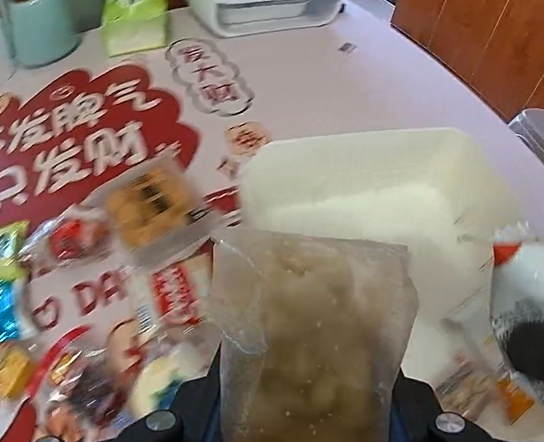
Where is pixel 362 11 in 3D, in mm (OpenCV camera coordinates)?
(180, -442, 714)

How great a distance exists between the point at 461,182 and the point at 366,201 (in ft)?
0.35

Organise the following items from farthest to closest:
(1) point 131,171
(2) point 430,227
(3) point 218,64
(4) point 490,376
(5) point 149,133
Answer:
(3) point 218,64 → (5) point 149,133 → (2) point 430,227 → (1) point 131,171 → (4) point 490,376

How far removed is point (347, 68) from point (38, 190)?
1.515 feet

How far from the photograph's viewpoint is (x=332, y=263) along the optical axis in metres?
0.10

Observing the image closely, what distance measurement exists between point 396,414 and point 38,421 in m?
0.30

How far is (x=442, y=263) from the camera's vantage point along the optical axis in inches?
14.33

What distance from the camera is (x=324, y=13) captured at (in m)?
0.63

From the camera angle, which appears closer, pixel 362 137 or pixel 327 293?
pixel 327 293

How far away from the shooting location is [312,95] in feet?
1.68

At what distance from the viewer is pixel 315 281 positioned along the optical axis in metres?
0.10

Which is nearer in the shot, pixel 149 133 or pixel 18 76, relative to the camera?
pixel 149 133

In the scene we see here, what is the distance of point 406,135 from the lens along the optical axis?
0.35 m

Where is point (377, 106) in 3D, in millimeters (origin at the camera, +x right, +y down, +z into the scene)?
(145, -162, 513)

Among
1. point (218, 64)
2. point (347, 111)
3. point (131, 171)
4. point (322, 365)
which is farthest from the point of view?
point (218, 64)

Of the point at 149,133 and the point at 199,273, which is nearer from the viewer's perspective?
the point at 199,273

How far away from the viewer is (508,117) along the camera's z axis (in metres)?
1.67

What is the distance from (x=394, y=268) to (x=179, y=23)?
0.66 m

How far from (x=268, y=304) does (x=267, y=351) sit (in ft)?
0.04

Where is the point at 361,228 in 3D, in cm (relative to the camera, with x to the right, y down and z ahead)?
(8.8, 0.7, 38.0)

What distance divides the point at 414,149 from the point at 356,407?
0.33 metres

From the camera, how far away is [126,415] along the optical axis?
23.3 centimetres

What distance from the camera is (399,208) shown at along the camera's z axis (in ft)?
1.31
